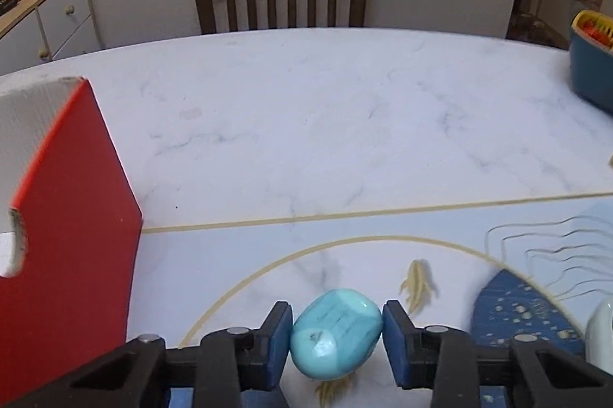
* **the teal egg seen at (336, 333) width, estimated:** 39 millimeters
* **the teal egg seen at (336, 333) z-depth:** 145 millimeters
